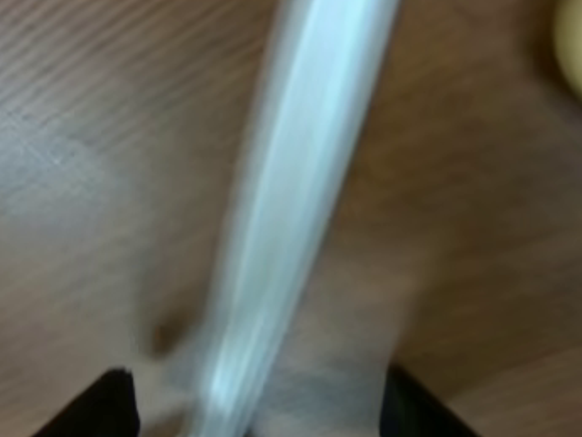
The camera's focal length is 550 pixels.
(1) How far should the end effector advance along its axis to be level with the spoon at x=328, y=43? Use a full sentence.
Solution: Moving straight along its axis, the tool tip reaches the level of the spoon at x=328, y=43 after 0.2 inches.
